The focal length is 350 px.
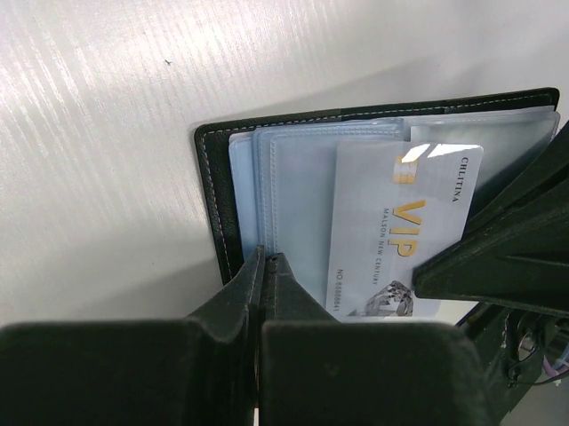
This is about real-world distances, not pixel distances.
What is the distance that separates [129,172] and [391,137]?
9.7 cm

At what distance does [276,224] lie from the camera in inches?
5.64

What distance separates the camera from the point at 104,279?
0.408ft

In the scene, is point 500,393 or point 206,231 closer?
point 206,231

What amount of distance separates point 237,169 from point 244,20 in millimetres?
58

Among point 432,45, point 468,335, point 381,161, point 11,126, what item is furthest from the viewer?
point 468,335

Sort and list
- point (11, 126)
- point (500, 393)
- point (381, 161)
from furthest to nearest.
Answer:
point (500, 393), point (381, 161), point (11, 126)

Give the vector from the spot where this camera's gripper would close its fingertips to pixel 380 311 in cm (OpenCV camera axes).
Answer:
(5.0, 2.5, 1.1)

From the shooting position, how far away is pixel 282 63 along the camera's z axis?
14.6 centimetres

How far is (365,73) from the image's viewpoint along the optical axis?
171mm

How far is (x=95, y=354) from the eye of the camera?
32 millimetres

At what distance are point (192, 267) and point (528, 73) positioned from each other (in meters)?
0.272

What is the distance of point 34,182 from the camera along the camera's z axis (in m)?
0.108

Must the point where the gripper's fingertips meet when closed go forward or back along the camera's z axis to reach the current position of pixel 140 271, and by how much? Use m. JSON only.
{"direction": "back", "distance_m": 0.018}

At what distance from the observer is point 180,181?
0.133 metres

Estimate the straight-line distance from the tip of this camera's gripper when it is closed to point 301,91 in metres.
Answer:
0.076

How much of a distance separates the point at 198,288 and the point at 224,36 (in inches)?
3.94

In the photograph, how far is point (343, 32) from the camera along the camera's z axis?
15.9cm

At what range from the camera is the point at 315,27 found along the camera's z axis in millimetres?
151

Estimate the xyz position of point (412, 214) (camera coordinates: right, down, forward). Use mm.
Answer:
(50, -1, 138)

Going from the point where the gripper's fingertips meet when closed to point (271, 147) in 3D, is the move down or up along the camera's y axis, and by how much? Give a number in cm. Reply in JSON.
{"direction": "up", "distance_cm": 4.5}

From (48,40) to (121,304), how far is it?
0.090 metres

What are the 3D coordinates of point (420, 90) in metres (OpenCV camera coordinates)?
(0.075, -0.071, 0.194)

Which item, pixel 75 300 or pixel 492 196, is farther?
pixel 492 196

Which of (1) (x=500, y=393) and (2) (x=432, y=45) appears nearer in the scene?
(2) (x=432, y=45)

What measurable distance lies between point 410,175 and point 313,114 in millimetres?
47

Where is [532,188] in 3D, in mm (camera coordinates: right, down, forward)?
(95, -11, 134)
